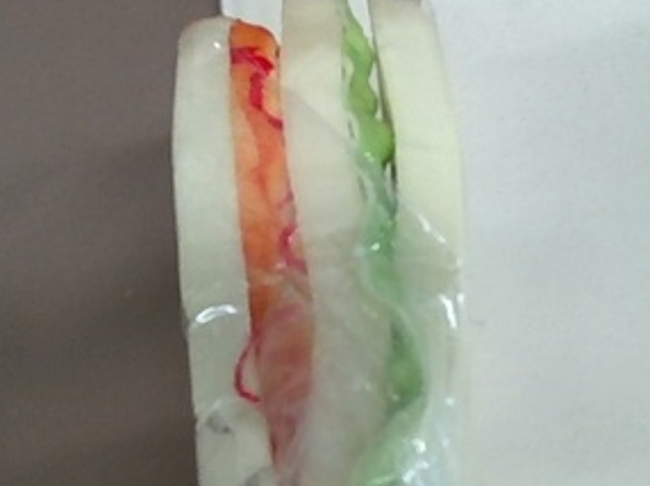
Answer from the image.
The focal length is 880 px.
From the lens, pixel (21, 305) is about 31.0 cm away.
From the lens, the wedge at (319, 341) is about 13.3 cm away.
From the lens, pixel (351, 191) is about 14.6 cm away.
From the lens, pixel (646, 412) is about 29.4 cm away.
From the lens, pixel (278, 169) is about 15.1 cm away.
